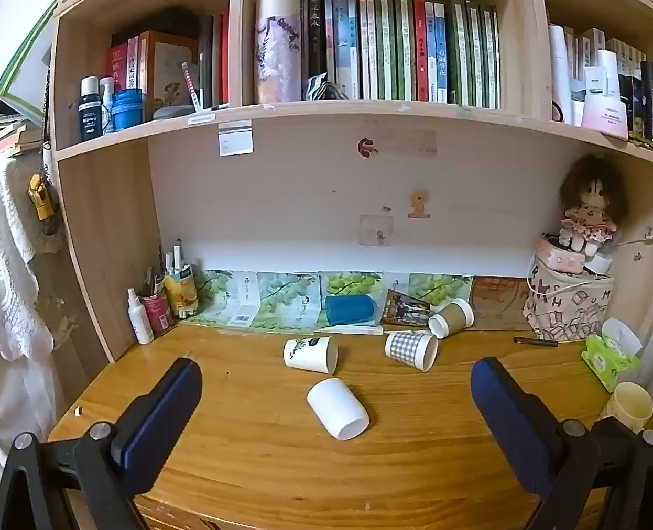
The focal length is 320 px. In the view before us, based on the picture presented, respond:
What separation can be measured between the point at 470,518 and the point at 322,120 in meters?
0.73

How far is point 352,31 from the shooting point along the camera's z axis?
0.40 meters

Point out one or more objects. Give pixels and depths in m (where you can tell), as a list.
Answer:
- plain white cup (337, 409): 0.427 m
- cream mug (629, 405)
- blue cup (351, 309): 0.715 m
- grey checked paper cup (411, 350): 0.545 m
- wooden desk (253, 459): 0.394 m
- brown paper cup (451, 318): 0.631 m

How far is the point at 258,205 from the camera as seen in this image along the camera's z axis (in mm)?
704

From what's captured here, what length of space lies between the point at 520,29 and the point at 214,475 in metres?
0.76

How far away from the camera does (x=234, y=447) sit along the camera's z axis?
1.352 ft

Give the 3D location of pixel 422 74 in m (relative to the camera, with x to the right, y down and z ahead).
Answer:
(0.150, -0.301, 0.428)

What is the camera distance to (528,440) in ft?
0.21

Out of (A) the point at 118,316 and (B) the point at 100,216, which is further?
(A) the point at 118,316

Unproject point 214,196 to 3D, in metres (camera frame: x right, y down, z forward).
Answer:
(-0.262, -0.159, 0.708)

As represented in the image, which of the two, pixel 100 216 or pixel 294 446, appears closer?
pixel 294 446

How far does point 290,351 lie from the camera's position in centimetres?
56.4

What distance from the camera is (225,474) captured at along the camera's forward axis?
1.196 ft

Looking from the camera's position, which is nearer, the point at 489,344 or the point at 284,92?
the point at 284,92

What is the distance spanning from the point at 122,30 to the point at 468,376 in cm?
97.4

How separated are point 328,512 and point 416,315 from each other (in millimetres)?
449

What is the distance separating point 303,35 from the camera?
0.41m

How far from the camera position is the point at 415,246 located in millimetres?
696
